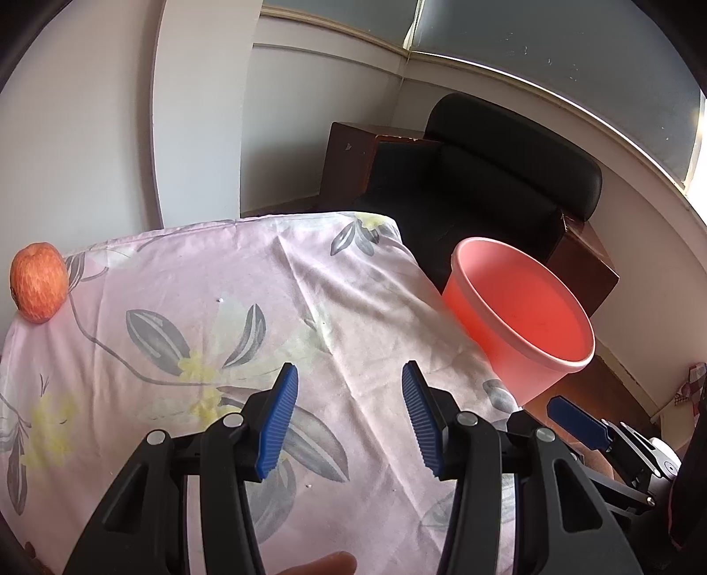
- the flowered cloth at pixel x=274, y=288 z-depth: 25.0 cm
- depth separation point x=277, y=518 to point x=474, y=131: 77.5 cm
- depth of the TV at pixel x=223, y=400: Not in the image
